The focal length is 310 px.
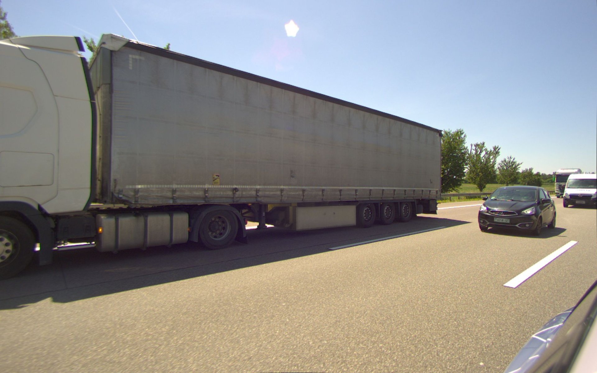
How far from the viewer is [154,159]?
613 cm

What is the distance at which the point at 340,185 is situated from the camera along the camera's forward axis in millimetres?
9707

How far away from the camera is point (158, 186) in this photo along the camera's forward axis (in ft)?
20.1

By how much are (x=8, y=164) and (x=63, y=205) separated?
36.7 inches

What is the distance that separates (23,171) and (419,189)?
12.5 m

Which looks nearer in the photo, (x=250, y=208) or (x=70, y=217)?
(x=70, y=217)

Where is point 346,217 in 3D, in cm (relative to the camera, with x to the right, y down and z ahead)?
(168, 108, 997)

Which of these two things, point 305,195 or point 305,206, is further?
point 305,206

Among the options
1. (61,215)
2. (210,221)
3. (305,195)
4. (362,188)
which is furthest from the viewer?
(362,188)

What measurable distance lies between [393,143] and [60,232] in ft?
33.6

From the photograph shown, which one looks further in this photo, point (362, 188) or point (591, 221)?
point (591, 221)

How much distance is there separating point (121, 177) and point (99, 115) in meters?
1.12

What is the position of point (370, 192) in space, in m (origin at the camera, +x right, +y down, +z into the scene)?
(2.66, 0.32, 10.75)

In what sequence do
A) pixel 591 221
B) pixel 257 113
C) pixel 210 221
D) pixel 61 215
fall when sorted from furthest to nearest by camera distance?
1. pixel 591 221
2. pixel 257 113
3. pixel 210 221
4. pixel 61 215

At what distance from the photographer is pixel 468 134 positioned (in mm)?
40197

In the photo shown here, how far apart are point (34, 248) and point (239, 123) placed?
4.43 m

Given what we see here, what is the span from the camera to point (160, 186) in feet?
20.2

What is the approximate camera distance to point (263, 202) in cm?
787

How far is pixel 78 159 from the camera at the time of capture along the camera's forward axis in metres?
5.35

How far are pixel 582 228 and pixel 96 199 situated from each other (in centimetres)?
1428

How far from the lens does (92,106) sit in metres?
5.50

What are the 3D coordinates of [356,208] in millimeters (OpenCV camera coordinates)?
(2168, 870, 10784)

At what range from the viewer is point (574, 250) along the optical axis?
22.7ft
